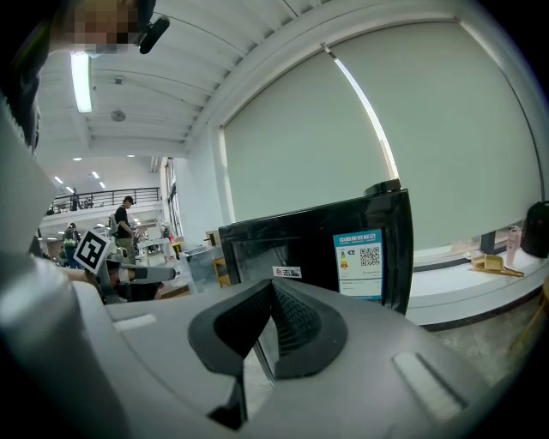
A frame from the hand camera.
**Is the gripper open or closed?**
The gripper looks at least partly open, with a gap between its fingers.

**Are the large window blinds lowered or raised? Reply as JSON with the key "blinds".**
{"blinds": "lowered"}

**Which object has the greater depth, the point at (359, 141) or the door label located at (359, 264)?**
My answer is the point at (359, 141).

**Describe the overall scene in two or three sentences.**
A gripper with dark, ridged fingertips points toward a glossy black appliance-like box with stickers on its front, in a bright room with a white ceiling. Large pale blinds cover the windows behind it, and a windowsill on the right holds a few small items. On the left, a person in dark clothing and a cap stands in the background, near a railing on an upper level.

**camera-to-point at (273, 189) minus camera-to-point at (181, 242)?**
My estimate is -5.1 ft.

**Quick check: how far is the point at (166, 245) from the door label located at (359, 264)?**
Best guess: 9.5 ft.

